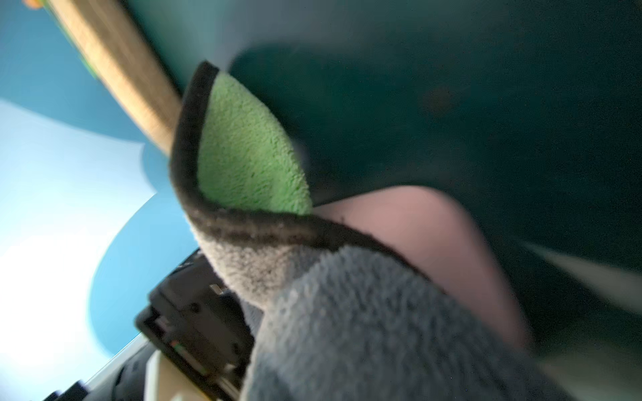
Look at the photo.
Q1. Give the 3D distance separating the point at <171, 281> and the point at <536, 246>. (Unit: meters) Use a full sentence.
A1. As the crow flies, the point at <171, 281> to the point at <536, 246> is 0.165 m.

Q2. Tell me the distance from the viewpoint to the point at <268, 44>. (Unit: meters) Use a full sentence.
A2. The point at <268, 44> appears at a camera distance of 0.077 m.

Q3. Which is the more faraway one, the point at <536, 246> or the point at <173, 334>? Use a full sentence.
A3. Looking at the point at <536, 246> and the point at <173, 334>, the one further back is the point at <173, 334>.

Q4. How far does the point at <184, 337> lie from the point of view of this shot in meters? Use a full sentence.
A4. Judging by eye, the point at <184, 337> is 0.130 m from the camera.

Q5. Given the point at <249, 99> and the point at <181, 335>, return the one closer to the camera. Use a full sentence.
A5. Between the point at <181, 335> and the point at <249, 99>, the nearer to the camera turns out to be the point at <249, 99>.

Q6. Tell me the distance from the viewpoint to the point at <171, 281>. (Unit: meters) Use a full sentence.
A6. The camera is separated from the point at <171, 281> by 0.131 m.

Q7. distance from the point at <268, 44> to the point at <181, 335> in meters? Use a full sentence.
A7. The direct distance between the point at <268, 44> and the point at <181, 335> works out to 0.147 m.

